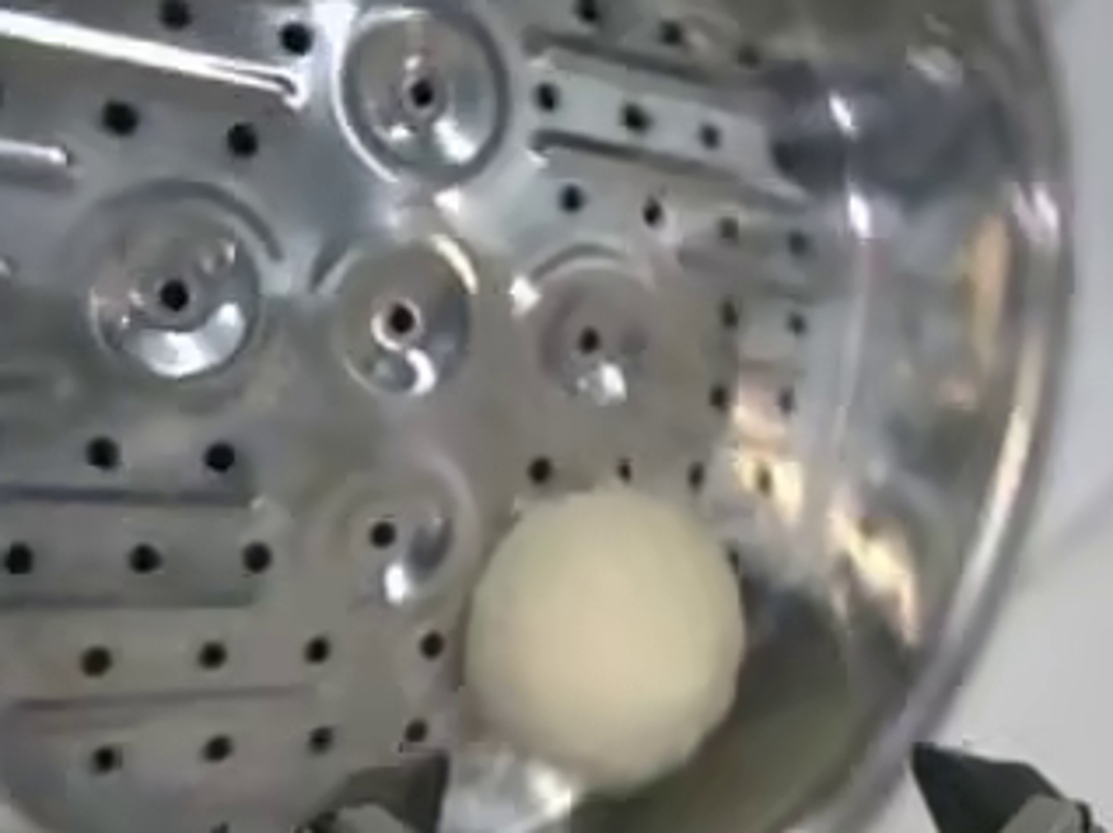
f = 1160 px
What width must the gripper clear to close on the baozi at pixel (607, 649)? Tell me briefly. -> Around 7.2 centimetres across.
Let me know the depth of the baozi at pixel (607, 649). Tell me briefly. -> 28.4 centimetres, roughly.
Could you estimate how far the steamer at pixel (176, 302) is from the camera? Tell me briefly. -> Somewhere near 24.7 centimetres.
